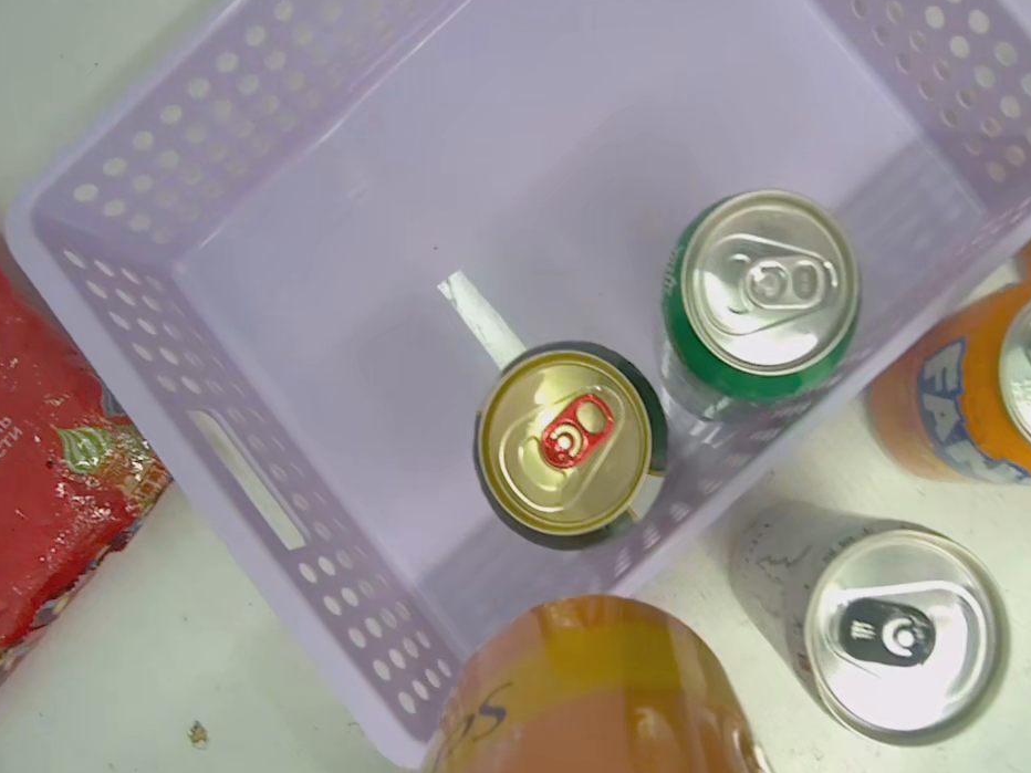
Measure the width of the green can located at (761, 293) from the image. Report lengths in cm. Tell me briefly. Something like 6 centimetres.
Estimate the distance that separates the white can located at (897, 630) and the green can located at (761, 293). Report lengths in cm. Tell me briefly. Somewhere around 10 centimetres.
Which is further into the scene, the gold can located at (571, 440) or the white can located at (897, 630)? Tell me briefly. Looks like the gold can.
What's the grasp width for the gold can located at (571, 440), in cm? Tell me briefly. Around 6 centimetres, I'd say.
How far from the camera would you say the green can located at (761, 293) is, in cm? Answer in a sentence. Its depth is about 24 centimetres.
